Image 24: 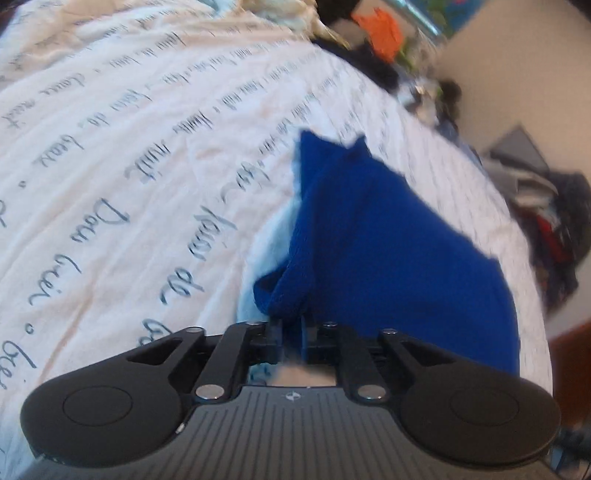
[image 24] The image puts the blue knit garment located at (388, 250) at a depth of 23.7cm.
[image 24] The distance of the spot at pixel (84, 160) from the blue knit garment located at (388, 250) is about 25.5cm.
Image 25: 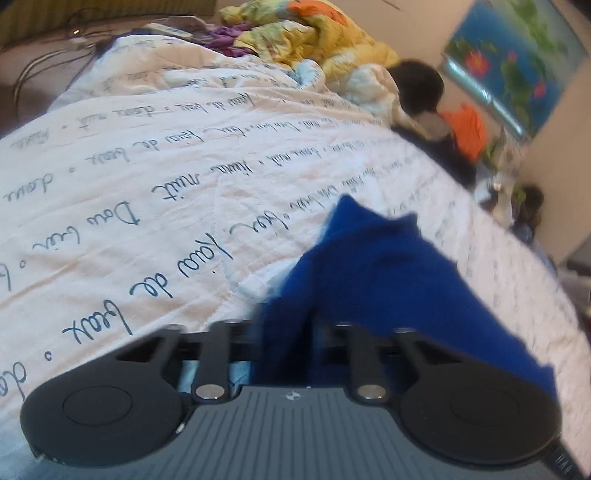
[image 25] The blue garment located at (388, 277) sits 22.0cm from the camera.
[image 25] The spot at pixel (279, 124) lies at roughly 36.3cm from the camera.
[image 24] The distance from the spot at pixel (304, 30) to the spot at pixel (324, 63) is 18.3cm.
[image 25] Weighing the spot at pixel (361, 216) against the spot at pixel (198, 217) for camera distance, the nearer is the spot at pixel (198, 217).
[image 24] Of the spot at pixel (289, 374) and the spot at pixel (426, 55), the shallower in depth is the spot at pixel (289, 374).
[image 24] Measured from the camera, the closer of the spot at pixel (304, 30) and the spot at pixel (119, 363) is the spot at pixel (119, 363).
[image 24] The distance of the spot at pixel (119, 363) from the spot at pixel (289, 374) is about 10.9cm.
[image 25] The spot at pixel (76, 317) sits 11.5cm from the camera.
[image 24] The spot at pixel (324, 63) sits 49.6cm from the camera.
